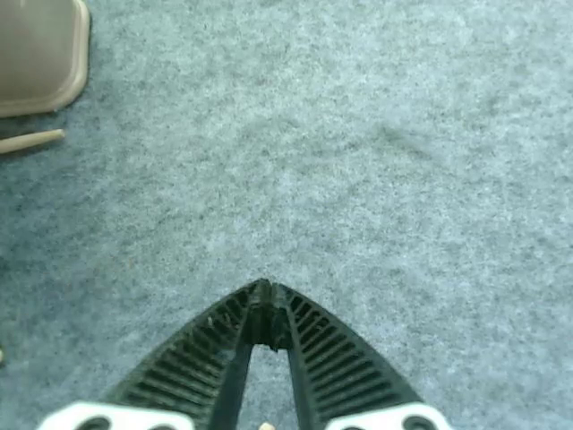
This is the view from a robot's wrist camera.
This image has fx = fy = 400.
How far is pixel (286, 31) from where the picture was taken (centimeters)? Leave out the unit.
20.2
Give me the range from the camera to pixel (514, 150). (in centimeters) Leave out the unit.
17.5
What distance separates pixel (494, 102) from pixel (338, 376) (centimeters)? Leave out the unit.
15.4
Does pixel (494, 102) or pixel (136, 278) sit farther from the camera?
pixel (494, 102)
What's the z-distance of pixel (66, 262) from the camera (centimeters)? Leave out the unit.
15.7
